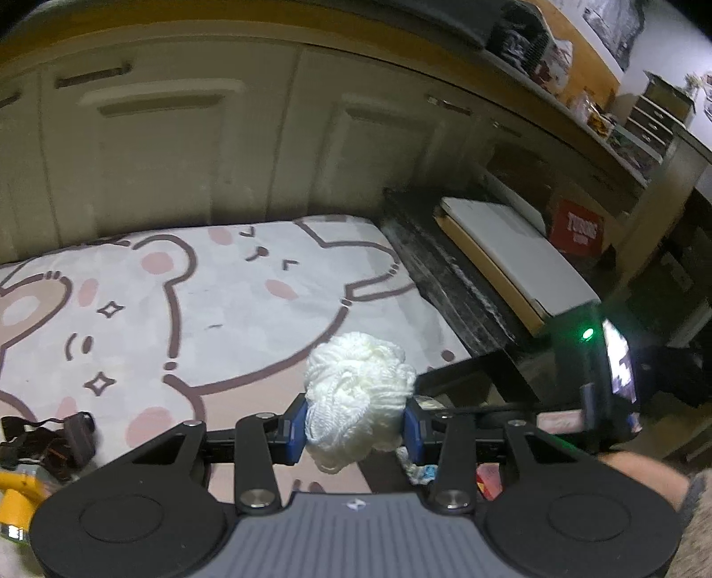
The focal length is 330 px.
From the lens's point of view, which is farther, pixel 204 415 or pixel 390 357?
pixel 204 415

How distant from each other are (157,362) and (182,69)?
1.058ft

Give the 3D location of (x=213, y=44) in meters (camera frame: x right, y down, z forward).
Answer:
(-0.167, -0.297, 0.251)

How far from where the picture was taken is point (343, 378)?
12.5 centimetres

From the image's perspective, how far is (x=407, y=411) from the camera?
0.386 ft

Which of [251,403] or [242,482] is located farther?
[251,403]

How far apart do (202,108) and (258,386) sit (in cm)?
33.1

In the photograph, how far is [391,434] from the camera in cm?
12.2

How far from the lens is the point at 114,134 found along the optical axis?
10.39 inches

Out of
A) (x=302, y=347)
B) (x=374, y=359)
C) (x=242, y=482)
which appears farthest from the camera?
(x=302, y=347)

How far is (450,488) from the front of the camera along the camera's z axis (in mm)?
60

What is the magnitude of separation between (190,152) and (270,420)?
39.3 cm

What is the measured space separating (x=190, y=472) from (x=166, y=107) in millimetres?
398

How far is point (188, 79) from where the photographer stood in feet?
0.889

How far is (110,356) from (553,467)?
14.04 inches

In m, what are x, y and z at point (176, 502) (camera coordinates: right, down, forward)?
(-0.037, 0.038, 0.050)

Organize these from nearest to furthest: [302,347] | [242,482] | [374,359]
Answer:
1. [242,482]
2. [374,359]
3. [302,347]

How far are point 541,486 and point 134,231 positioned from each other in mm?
504

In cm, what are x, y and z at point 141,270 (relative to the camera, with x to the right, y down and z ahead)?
(-27.1, -5.0, 33.9)

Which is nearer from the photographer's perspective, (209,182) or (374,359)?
(374,359)

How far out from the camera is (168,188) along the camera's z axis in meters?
0.365

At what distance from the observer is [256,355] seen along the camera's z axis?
338mm

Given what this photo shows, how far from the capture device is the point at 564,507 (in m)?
0.047
